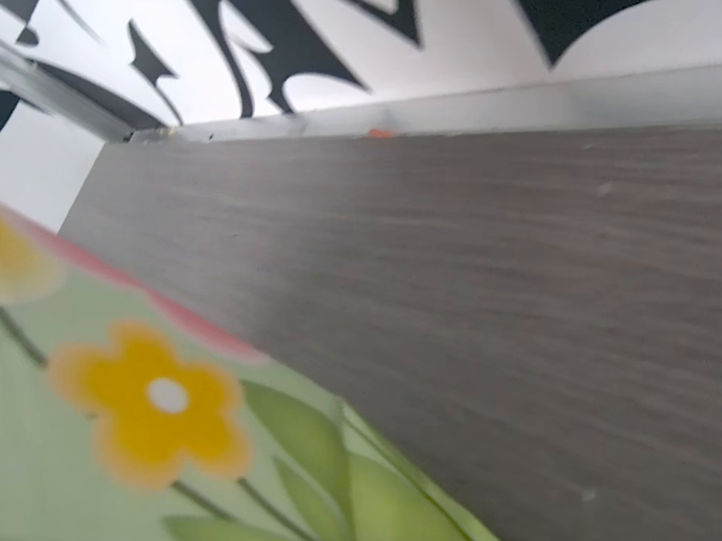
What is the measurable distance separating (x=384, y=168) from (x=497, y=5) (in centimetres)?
8.1

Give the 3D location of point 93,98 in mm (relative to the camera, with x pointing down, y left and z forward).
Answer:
(-190, 309, 678)

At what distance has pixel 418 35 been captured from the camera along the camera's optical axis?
0.24m

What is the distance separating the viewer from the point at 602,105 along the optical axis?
18.4 cm

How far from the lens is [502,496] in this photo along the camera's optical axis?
0.14m

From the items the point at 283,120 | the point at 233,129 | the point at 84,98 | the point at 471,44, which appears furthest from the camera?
the point at 84,98

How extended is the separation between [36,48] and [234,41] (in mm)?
370

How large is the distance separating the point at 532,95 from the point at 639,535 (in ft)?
0.55

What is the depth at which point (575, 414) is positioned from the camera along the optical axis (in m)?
0.13

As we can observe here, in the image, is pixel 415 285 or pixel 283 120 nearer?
pixel 415 285

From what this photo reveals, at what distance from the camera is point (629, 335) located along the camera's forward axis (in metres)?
0.13

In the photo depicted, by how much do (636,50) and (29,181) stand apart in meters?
0.73

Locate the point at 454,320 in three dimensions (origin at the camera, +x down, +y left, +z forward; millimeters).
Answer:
(16, -33, 175)

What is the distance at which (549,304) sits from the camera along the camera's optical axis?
15.0 cm

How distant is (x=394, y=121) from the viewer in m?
0.28

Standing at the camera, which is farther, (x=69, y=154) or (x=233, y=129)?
(x=69, y=154)

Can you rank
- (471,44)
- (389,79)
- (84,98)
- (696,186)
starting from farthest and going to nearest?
(84,98) > (389,79) > (471,44) > (696,186)

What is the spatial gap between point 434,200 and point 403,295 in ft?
0.13

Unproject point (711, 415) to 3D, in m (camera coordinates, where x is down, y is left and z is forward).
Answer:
(0.031, -0.080, 0.106)

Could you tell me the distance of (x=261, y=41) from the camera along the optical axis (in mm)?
328

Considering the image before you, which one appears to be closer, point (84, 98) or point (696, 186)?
point (696, 186)

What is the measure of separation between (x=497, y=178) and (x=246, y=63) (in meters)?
0.24

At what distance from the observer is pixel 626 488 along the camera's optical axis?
113mm
